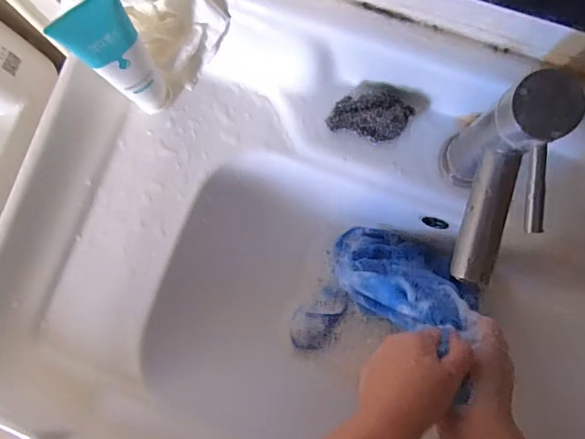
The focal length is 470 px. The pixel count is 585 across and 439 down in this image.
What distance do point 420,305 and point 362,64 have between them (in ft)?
0.771

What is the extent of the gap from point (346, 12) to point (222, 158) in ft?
0.606

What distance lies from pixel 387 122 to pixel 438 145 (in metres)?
0.062

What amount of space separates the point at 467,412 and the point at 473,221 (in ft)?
0.489

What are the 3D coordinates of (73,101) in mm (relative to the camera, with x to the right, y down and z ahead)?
(-223, -119, 481)

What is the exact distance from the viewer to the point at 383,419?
1.118ft

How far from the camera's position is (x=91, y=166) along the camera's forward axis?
0.492 m

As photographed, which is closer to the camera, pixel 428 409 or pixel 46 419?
pixel 428 409

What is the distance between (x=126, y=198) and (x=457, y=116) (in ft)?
1.131

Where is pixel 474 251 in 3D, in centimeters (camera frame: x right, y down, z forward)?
(13.4, 2.4, 34.9)

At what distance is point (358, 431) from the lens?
1.105 ft

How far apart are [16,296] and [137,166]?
0.178m

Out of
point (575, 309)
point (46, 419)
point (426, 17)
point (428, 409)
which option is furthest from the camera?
point (575, 309)

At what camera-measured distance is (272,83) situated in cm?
48.9

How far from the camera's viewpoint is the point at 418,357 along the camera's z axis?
0.371 metres

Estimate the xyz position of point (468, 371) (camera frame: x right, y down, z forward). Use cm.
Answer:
(14.2, 12.3, 37.7)

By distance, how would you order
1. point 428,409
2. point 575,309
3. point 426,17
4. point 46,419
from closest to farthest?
1. point 428,409
2. point 426,17
3. point 46,419
4. point 575,309

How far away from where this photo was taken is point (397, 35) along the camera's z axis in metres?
0.417

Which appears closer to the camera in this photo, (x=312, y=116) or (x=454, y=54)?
(x=454, y=54)

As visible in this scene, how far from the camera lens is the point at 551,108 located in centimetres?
29.9

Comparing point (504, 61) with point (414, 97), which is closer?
point (504, 61)

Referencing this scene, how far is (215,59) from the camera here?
492mm

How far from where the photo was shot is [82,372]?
0.466m
